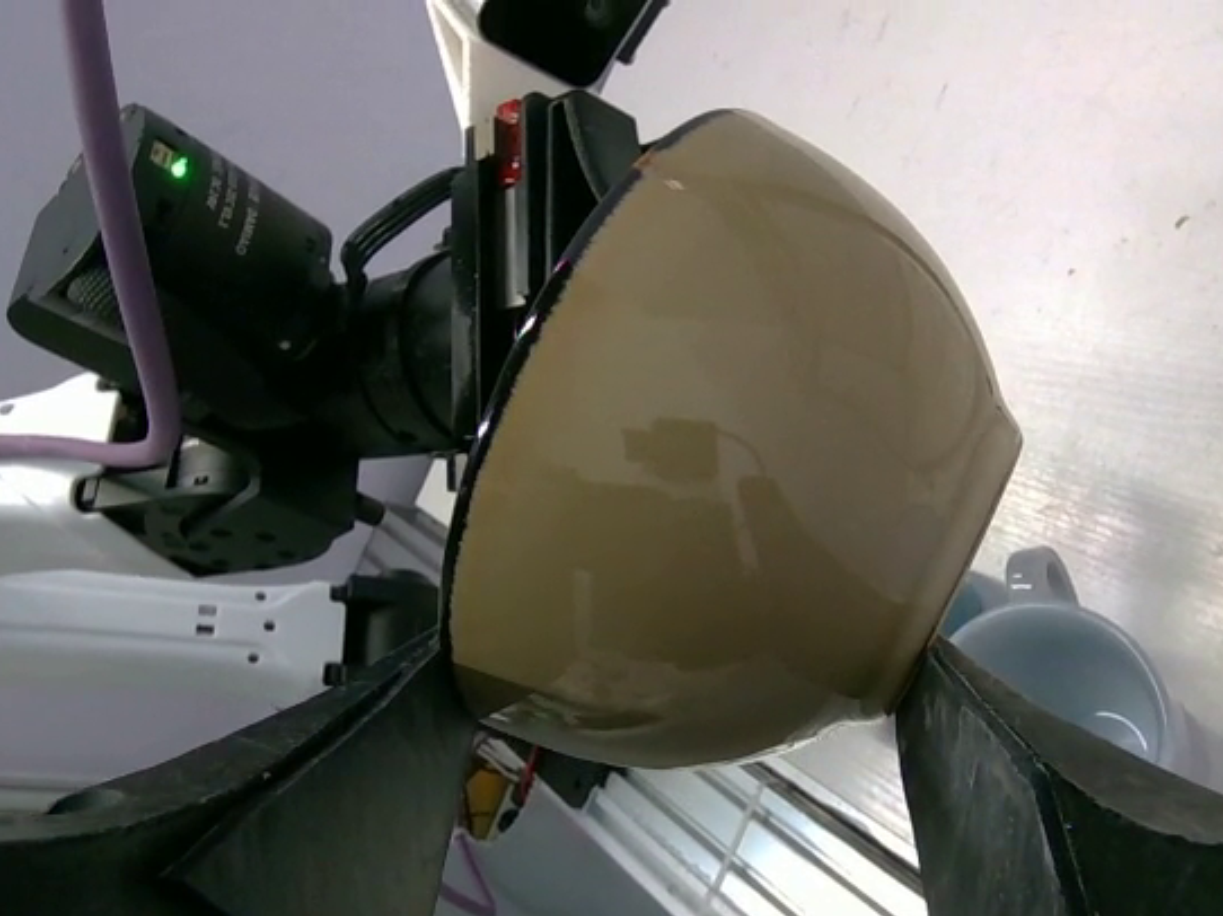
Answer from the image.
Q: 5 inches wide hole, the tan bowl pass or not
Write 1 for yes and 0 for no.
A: 1
